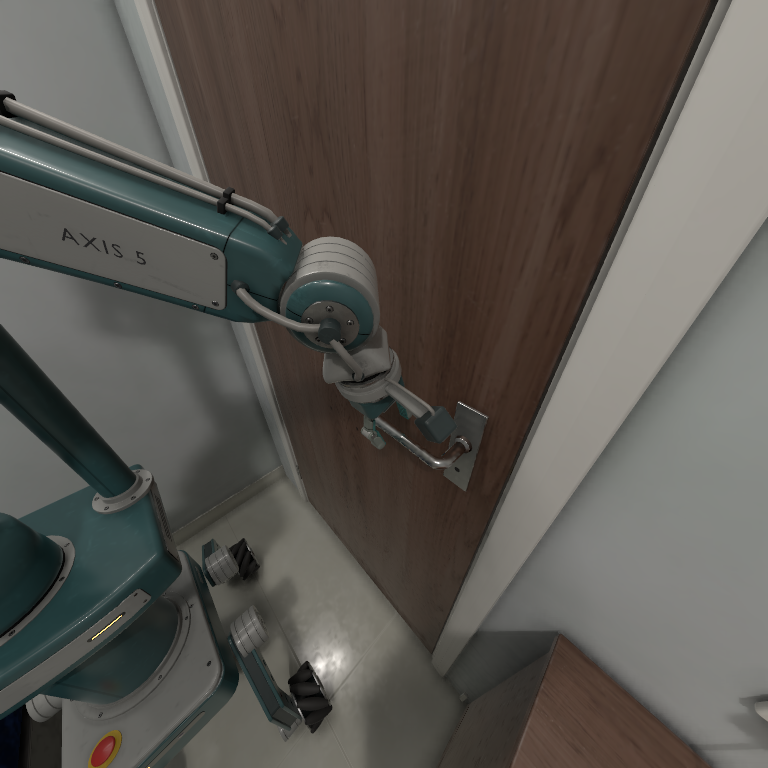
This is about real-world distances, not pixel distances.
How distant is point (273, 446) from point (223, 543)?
0.463 metres

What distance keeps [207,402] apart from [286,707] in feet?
3.068

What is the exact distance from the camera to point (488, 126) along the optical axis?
20.2cm

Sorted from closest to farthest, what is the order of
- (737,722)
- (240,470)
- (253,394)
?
(737,722), (253,394), (240,470)

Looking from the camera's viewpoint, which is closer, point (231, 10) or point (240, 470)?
point (231, 10)

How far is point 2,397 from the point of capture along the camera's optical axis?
1.130ft

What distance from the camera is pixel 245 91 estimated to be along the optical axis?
388mm

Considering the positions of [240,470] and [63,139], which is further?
[240,470]

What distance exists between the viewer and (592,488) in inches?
10.00

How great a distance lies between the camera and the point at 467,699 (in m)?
0.813

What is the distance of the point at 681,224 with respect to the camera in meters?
0.146

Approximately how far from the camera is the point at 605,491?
0.246 meters

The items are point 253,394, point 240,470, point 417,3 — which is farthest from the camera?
point 240,470

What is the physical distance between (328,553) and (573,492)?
1.201 meters

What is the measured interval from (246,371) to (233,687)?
919 mm

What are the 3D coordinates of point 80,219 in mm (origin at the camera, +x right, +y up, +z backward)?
(-159, 86, -141)

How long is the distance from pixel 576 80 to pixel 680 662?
497mm

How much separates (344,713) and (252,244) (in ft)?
4.183

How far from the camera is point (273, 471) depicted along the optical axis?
143.0 centimetres

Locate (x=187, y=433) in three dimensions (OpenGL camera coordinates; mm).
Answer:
(-761, -192, -1042)

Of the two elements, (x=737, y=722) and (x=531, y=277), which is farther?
(x=737, y=722)

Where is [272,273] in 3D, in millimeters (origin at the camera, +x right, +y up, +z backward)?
(-70, 69, -168)

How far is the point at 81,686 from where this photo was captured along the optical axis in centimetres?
46.0
